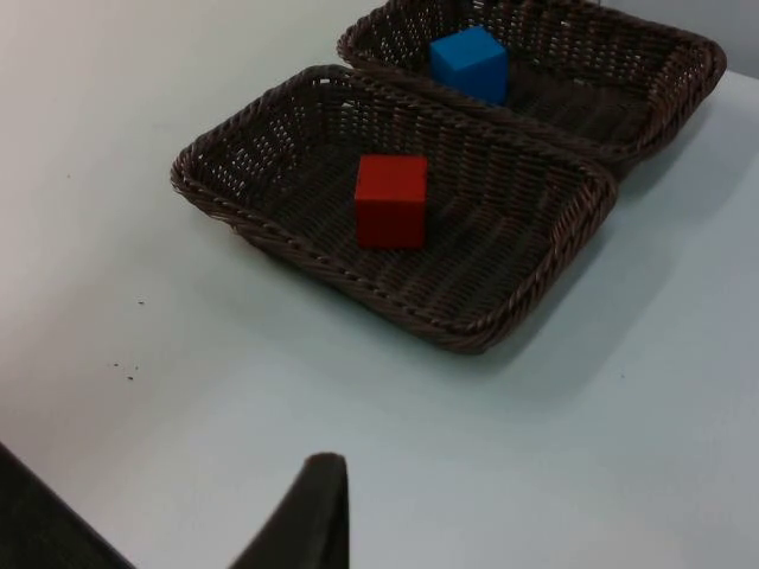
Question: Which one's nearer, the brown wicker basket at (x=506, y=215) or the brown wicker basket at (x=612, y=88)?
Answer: Should be the brown wicker basket at (x=506, y=215).

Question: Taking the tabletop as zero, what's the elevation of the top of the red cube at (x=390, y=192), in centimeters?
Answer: Its top is 6.4cm up.

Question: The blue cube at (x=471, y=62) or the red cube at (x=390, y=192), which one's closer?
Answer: That's the red cube.

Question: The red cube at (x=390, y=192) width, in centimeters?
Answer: I'd say 4.9cm.

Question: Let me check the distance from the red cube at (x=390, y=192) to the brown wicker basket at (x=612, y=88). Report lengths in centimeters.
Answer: Best guess: 27.9cm.

